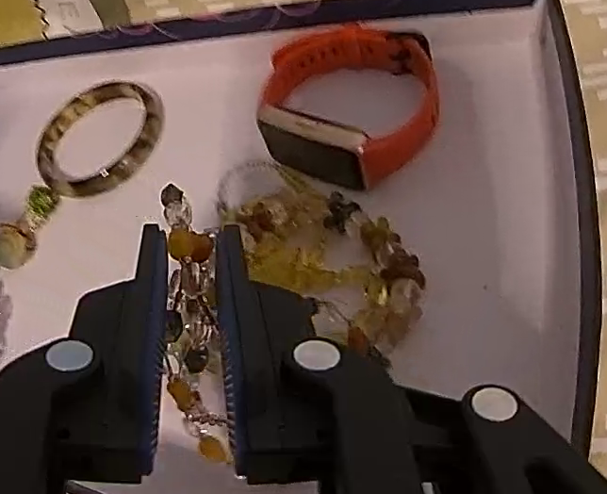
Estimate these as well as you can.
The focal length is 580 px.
From the camera, how far is point <155, 407>?
About 3 inches
depth from camera for the white box near <492, 274>
About 7 inches
Who is nearer to the camera, point <87, 3> or point <523, 352>?
Point <523, 352>
Depth estimate for point <74, 154>, please.
About 10 inches
How much farther off is point <237, 285> than point <315, 421>?
About 1 inch
Taking 10 inches as the threshold, is point <562, 119> beyond it from the camera? Yes or no?
No
